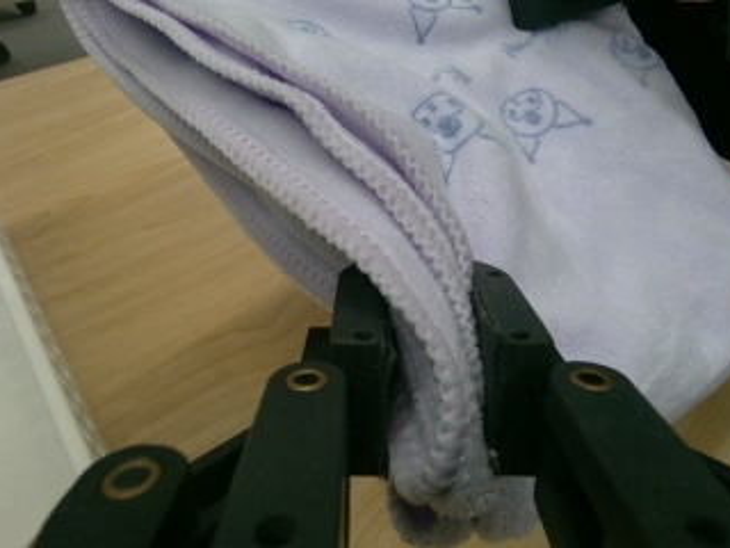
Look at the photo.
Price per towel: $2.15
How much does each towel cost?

Each towel costs $2.15.

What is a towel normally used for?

It is normally used for drying or wiping things.

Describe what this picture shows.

A black gripper is pinching a folded, pale lavender-white cloth printed with blue cartoon faces above a light wooden surface.

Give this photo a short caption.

Gripper holding a printed towel

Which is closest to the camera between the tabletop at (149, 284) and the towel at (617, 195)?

towel

